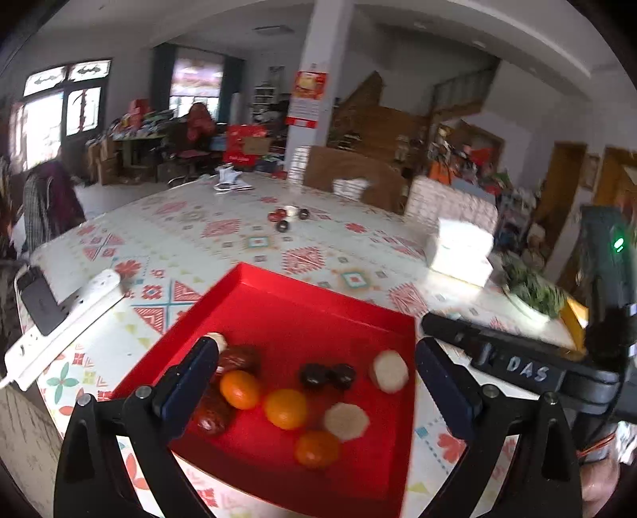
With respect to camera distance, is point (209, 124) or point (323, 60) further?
point (209, 124)

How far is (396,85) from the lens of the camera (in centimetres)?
347.8

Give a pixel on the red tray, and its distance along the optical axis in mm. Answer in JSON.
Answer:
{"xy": [303, 307], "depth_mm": 298}

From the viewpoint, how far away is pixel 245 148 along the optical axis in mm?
2367

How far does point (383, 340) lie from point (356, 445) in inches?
5.29

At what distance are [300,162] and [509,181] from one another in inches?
172.12

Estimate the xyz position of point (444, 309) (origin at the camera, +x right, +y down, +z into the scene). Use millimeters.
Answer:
(203, 65, 350)

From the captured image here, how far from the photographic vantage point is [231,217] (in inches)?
19.33

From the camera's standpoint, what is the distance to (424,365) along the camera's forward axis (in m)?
0.097

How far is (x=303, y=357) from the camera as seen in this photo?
0.238m

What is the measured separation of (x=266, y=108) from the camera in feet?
7.936

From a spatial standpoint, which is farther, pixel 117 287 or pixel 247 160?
pixel 247 160

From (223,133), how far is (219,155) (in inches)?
14.91

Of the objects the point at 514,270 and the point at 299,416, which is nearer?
the point at 299,416

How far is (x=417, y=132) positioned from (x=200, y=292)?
4.058 meters

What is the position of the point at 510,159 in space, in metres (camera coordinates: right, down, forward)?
(3.600, -2.032, 3.150)

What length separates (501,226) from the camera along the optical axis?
118.19 inches

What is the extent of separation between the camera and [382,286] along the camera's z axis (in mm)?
374
